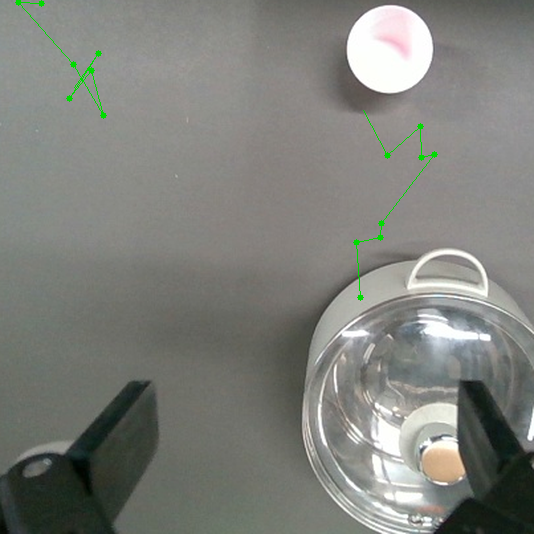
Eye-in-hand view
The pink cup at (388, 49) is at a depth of 51.1 centimetres.
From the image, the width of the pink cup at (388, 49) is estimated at 7.9 centimetres.
